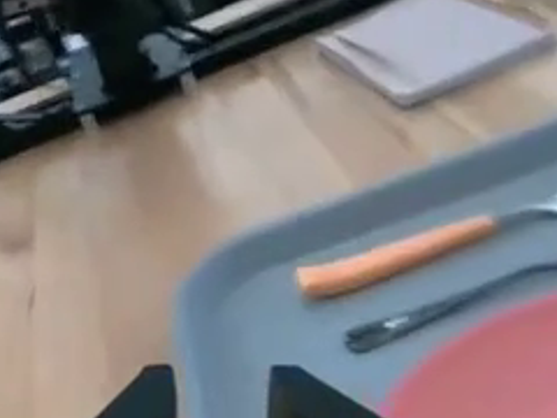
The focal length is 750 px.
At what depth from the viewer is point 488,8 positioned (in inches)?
27.29

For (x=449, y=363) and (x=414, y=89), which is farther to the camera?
(x=414, y=89)

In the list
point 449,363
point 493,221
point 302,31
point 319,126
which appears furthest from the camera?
point 302,31

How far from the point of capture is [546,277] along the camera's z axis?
0.392 meters

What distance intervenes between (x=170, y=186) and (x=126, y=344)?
18.5 cm

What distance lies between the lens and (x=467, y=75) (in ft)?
1.978

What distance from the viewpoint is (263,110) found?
66.9cm

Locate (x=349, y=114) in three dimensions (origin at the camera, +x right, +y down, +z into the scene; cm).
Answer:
(5.2, -7.2, 61.8)

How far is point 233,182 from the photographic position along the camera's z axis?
22.66 inches

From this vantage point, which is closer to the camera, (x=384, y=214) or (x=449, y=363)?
(x=449, y=363)

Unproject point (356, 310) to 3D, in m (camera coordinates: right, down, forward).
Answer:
(0.039, 0.053, 0.404)

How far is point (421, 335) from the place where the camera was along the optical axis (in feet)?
1.226

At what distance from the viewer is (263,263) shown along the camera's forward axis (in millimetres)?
462

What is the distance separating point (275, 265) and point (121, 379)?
0.115m

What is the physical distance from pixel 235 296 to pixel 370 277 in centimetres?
7.9

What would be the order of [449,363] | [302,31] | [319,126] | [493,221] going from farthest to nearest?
1. [302,31]
2. [319,126]
3. [493,221]
4. [449,363]

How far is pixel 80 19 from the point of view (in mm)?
544

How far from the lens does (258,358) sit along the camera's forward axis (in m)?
0.388

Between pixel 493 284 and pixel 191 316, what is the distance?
0.507 ft

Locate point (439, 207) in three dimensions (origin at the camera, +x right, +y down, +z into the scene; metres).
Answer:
(0.093, 0.001, 0.472)

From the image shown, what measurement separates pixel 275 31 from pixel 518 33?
247 millimetres

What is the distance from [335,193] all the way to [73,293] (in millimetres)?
192

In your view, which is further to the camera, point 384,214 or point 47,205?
point 47,205
